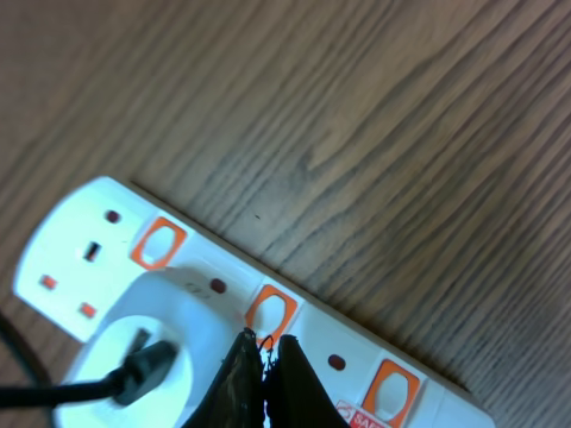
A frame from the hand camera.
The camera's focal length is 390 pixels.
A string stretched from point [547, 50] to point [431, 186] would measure 8 cm.
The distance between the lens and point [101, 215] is 17 cm.
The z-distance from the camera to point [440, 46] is 18 cm.
